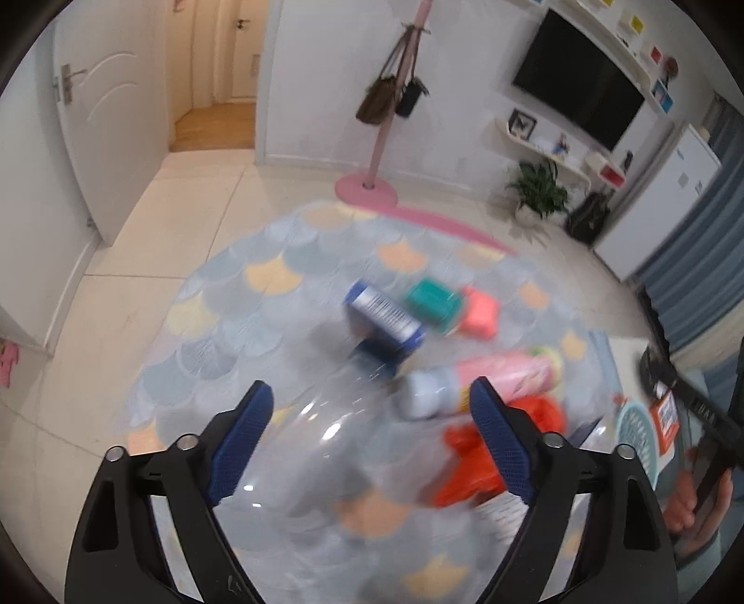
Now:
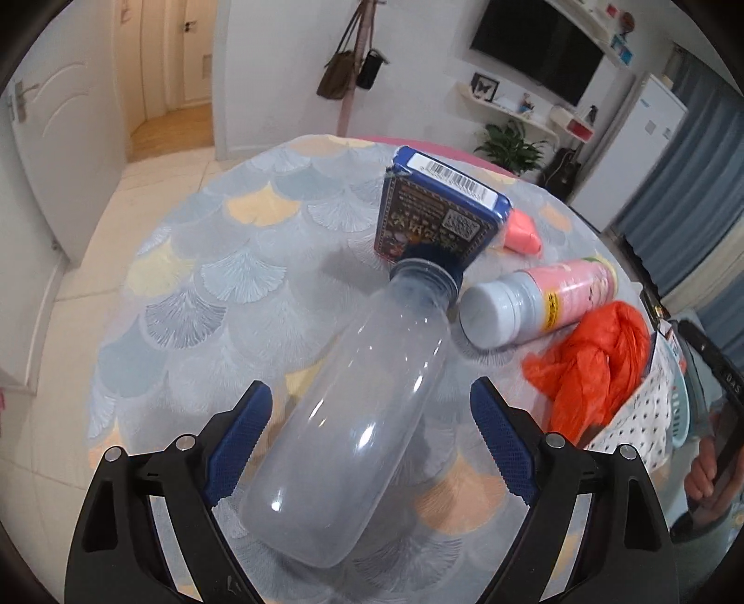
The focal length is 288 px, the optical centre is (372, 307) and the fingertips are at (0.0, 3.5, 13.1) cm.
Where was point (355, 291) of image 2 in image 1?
[328, 358]
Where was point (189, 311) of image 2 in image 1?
[212, 355]
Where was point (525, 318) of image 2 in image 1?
[442, 403]
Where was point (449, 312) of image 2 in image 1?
[390, 386]
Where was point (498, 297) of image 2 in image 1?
[422, 386]
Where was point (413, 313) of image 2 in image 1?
[354, 388]
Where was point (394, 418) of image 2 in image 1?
[330, 456]
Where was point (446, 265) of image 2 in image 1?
[388, 359]
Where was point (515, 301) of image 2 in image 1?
[436, 390]
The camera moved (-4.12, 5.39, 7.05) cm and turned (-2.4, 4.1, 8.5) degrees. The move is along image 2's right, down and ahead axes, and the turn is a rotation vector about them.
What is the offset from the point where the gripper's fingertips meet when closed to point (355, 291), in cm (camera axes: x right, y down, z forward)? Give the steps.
Match in image 1: (328, 358)
Lens distortion: small
With the camera's turn undone = (328, 358) rotated by (2.4, -4.1, -8.5) degrees = (314, 354)
Shift in y = 354 - 291 = 63 px
Pixels from centre = 354 - 307 = 47 px
Depth = (focal length * move down - pixels from centre * move ahead) / shift = (288 * 5.39 - 47 * 7.05) / 63 = (1552.32 - 331.35) / 63 = 1220.97 / 63 = 19.4 cm
Right of the camera = (x - centre x) * depth / focal length = (355 - 372) * 19.4 / 288 = -1.1 cm
Down from the camera = (y - centre y) * depth / focal length = (291 - 307) * 19.4 / 288 = -1.1 cm
Offset = (right, down, depth) - fingertips = (-1.1, -1.1, 19.4) - (0.0, 3.5, 13.1) = (-1.1, -4.6, 6.3) cm
Between the fingers? no
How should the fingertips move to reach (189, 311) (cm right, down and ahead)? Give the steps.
Match in image 1: (212, 355)
Lens distortion: too large to triangulate
Estimated depth: about 15.1 cm
Right of the camera: about -11.3 cm
Down from the camera: about 0.3 cm
Offset = (right, down, depth) - fingertips = (-11.3, 0.3, 15.1) - (0.0, 3.5, 13.1) = (-11.3, -3.2, 2.0) cm
Between the fingers? no
